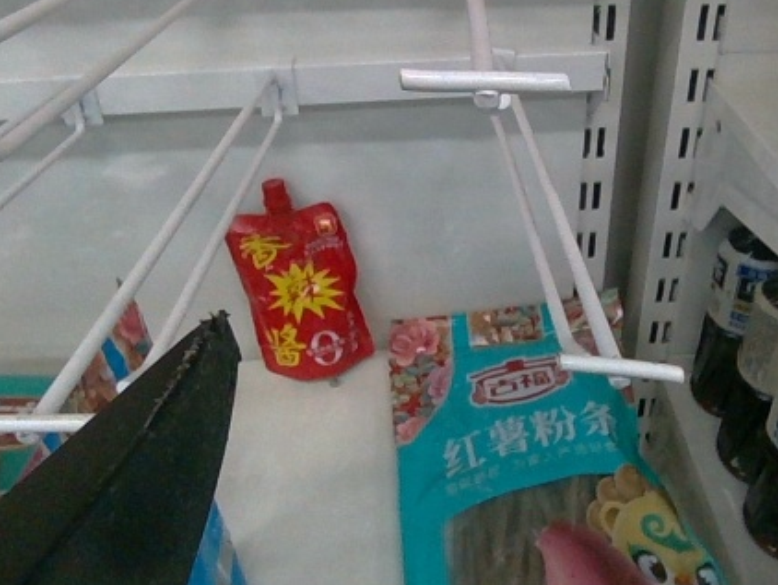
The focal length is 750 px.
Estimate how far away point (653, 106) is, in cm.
59.8
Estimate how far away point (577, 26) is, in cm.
52.9
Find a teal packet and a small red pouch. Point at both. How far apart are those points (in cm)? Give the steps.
Teal packet: pixel (528, 460), depth ≈ 48.9 cm
Small red pouch: pixel (301, 283), depth ≈ 59.1 cm
Gap across the image ≈ 20.1 cm
Depth gap = 59.1 − 48.9 = 10.2 cm
Total distance = √(gap across the image² + depth gap²) = √(20.1² + 10.2²) = 22.5 cm
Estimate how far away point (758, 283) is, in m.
0.564
